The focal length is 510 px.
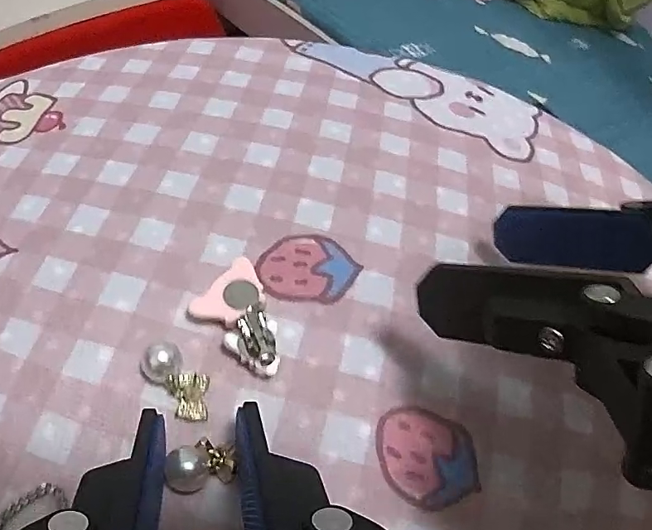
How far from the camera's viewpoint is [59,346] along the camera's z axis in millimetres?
130

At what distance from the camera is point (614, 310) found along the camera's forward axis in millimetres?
83

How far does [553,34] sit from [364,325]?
121.1cm

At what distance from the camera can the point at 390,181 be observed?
19.0 centimetres

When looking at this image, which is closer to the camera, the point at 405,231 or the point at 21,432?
the point at 21,432

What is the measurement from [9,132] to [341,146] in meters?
0.140

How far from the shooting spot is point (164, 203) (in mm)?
168

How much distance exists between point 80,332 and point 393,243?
0.103 m

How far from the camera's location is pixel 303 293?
0.154m

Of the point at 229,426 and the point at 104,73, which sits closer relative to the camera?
the point at 229,426

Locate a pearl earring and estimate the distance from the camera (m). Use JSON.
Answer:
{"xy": [186, 468], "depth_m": 0.115}

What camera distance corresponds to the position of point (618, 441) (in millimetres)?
139

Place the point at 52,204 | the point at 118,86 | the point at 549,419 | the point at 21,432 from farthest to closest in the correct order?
the point at 118,86, the point at 52,204, the point at 549,419, the point at 21,432

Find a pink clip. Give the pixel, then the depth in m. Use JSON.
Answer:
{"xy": [235, 300], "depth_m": 0.145}

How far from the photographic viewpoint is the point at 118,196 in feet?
0.550

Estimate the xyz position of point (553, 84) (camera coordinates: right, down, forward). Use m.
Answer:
(0.459, -0.347, 0.886)

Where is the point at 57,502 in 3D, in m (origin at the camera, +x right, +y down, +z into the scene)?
(-0.064, 0.059, 0.104)

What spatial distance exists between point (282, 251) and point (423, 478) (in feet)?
0.265

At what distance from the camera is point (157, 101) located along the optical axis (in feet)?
0.669
